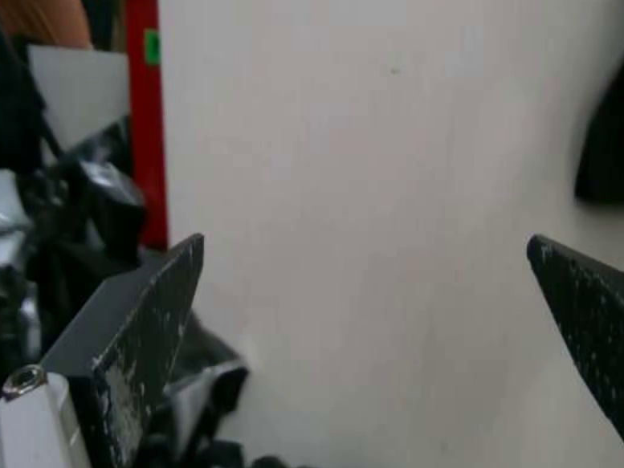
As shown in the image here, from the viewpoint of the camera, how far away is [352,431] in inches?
19.38

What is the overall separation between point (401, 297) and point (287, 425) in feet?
0.68

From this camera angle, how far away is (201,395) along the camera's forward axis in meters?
0.44

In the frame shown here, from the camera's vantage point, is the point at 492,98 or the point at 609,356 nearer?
the point at 609,356

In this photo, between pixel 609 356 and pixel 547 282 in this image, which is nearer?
pixel 609 356

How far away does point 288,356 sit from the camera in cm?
49.8

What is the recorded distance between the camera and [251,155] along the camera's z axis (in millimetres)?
460

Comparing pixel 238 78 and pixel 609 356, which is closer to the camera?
pixel 609 356

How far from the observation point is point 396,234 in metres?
0.43

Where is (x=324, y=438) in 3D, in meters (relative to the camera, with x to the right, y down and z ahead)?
(0.016, 0.200, 0.507)

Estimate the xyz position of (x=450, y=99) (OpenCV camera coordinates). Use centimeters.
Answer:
(13.7, -9.9, 38.3)

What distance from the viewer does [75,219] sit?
0.65m

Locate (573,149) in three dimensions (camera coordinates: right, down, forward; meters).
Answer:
(0.246, -0.059, 0.357)

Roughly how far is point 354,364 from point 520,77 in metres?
0.29

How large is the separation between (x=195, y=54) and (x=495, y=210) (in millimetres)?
353

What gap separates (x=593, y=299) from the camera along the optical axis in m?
0.09

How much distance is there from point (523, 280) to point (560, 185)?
0.08m

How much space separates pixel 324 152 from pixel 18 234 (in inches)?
15.24

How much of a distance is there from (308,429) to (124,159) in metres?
0.45

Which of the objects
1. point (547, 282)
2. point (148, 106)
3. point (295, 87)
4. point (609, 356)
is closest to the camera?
point (609, 356)

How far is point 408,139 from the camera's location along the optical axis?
0.40 metres

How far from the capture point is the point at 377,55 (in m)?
0.40

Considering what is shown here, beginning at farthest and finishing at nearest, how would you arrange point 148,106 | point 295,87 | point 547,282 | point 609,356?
point 148,106 → point 295,87 → point 547,282 → point 609,356
